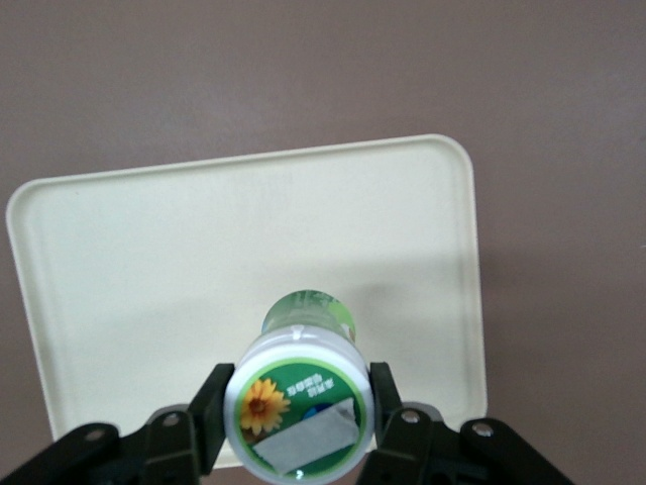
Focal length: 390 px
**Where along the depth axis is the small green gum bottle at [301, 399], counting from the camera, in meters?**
It's 0.131 m away.

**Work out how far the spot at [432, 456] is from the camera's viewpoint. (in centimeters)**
It's about 9.2 cm away.

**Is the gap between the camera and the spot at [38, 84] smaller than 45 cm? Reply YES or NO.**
YES

